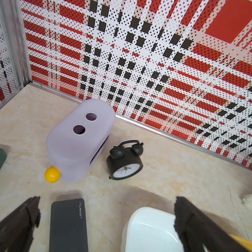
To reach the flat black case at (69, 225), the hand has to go left.
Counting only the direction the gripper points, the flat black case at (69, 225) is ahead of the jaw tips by 0.10 meters.
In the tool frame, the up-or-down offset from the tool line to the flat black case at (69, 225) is 0.20 meters down.
